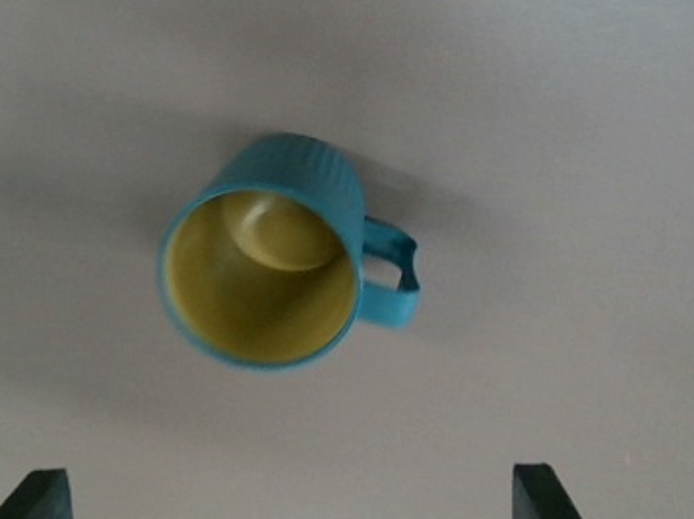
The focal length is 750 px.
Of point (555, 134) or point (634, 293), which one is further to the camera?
point (634, 293)

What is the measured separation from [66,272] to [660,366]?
0.33 metres

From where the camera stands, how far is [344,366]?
0.43 m

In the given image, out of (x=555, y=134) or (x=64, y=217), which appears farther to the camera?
(x=64, y=217)

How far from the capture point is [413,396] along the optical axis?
1.412ft

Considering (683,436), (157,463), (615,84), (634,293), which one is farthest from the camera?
(157,463)

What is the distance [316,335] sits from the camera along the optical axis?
33.1 centimetres

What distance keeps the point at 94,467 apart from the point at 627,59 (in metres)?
0.38

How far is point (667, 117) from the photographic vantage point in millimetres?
359

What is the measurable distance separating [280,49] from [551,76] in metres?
0.13

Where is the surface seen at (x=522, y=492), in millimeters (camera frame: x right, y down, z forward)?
(33, 43, 143)

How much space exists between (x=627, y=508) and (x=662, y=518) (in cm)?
2.1

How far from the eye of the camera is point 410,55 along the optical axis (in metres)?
0.36

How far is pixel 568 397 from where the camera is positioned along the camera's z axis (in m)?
0.42

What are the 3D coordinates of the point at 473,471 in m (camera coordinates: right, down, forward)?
(0.074, 0.123, 0.446)

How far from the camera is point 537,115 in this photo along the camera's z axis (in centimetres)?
36.4

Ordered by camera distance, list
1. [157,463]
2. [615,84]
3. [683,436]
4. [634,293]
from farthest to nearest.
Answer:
[157,463]
[683,436]
[634,293]
[615,84]

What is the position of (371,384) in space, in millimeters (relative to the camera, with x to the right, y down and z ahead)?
(14, 70, 430)

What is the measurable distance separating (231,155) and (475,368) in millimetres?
177

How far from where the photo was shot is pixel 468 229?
1.279 feet

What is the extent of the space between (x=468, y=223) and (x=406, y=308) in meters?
0.07

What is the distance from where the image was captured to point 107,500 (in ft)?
1.57

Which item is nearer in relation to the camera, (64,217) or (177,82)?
(177,82)
